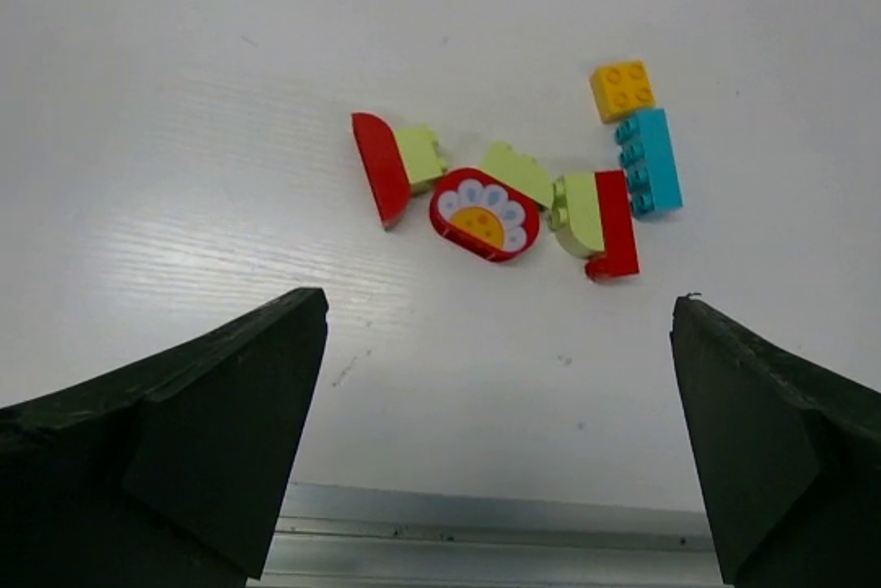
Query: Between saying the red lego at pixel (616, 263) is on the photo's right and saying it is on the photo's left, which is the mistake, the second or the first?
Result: The second
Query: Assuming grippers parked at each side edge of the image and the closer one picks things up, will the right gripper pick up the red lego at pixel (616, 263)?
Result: Yes
